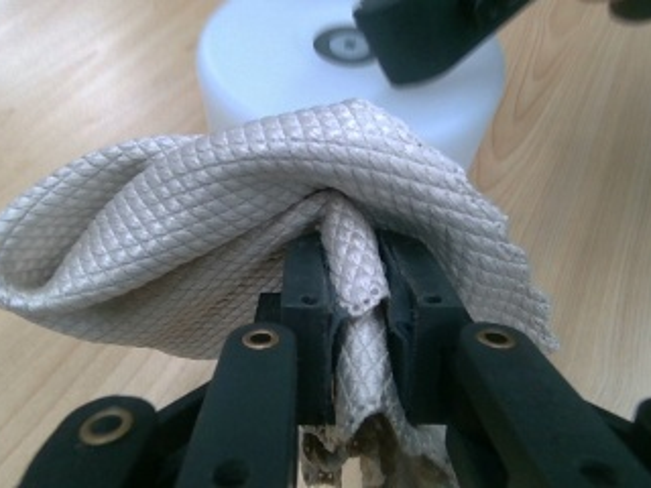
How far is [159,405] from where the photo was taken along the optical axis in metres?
0.178

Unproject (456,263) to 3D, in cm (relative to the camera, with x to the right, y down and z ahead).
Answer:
(2.8, 0.4, 9.5)

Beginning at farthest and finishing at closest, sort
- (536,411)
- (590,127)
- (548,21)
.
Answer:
(548,21), (590,127), (536,411)

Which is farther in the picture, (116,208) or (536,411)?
(116,208)

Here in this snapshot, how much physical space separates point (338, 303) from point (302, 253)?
14mm

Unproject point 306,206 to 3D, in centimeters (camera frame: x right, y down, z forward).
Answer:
(-0.4, -0.8, 9.0)

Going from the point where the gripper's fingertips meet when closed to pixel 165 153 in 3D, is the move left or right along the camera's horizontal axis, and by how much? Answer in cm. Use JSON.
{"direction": "left", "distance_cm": 3.6}

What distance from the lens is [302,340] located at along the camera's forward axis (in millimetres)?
73

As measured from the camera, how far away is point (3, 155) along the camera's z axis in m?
0.247

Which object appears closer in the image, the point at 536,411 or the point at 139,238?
the point at 536,411

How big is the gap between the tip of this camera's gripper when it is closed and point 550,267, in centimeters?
15.4

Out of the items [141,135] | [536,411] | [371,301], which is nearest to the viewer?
[536,411]

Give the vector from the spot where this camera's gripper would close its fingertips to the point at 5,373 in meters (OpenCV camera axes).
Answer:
(-0.142, 0.048, 0.068)

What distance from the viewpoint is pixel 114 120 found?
0.267 metres

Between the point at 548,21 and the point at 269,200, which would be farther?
the point at 548,21

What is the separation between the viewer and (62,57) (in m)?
0.298

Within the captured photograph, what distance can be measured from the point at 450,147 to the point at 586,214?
0.580ft

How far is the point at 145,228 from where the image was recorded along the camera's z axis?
0.083 meters

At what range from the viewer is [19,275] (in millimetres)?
88

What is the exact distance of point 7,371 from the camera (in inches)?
7.17

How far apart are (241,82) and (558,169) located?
0.218 m

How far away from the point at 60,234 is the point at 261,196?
0.043m

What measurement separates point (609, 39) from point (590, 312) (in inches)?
9.39

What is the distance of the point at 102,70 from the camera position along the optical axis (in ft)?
0.961

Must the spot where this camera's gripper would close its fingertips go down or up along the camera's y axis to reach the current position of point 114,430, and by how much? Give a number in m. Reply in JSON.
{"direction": "down", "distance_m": 0.017}

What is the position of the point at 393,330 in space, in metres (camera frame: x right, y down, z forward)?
(0.012, 0.015, 0.077)

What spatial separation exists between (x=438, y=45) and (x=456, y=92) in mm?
20
